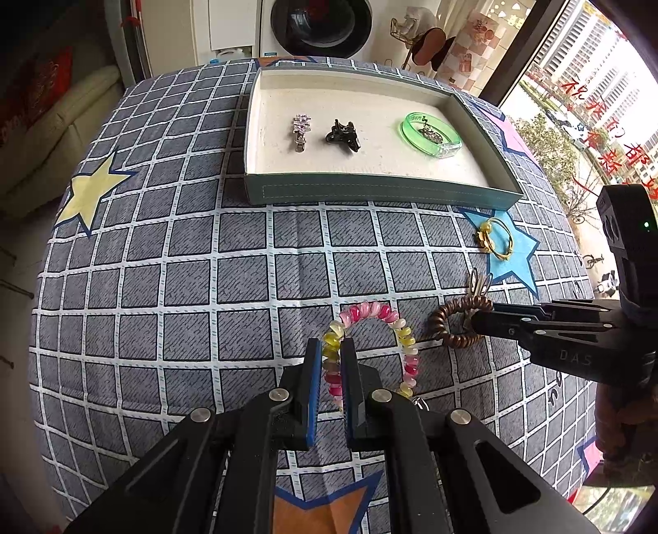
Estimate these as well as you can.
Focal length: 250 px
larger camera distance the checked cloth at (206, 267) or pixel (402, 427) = The checked cloth at (206, 267)
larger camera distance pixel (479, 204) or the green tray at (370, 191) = Pixel (479, 204)
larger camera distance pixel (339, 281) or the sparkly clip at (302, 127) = The sparkly clip at (302, 127)
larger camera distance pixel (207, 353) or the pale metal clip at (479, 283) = The pale metal clip at (479, 283)
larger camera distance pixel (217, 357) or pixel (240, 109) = Pixel (240, 109)
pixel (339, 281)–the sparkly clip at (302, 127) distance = 16.2 centimeters
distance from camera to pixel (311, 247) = 18.5 centimeters
